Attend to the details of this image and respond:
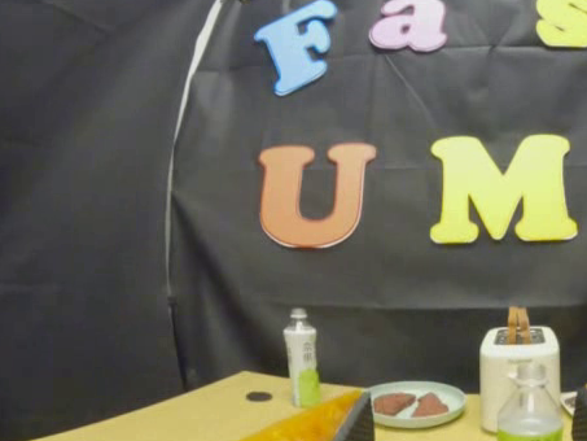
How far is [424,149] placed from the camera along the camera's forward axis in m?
0.928

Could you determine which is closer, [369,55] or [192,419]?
[192,419]

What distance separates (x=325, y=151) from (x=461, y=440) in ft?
2.600

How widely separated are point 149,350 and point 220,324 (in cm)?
22.3

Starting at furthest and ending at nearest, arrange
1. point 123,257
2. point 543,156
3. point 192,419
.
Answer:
point 123,257, point 543,156, point 192,419

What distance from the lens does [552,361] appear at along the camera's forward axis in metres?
0.476

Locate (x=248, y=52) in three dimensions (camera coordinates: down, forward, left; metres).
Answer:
(-0.577, 1.210, 0.192)

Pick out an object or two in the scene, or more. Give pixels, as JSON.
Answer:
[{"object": "white toaster", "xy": [518, 375]}]

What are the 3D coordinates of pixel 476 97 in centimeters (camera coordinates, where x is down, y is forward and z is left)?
(-34.2, 88.7, -41.1)

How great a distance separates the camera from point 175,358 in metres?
1.063

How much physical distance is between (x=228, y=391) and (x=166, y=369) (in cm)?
29.2

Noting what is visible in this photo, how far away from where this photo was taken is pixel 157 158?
110.1cm

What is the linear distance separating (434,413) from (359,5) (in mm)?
1207

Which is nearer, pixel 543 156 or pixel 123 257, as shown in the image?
pixel 543 156

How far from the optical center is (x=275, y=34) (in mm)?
1187

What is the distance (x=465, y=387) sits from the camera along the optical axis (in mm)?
780

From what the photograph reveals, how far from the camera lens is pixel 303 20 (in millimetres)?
1163

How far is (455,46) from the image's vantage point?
3.062 feet
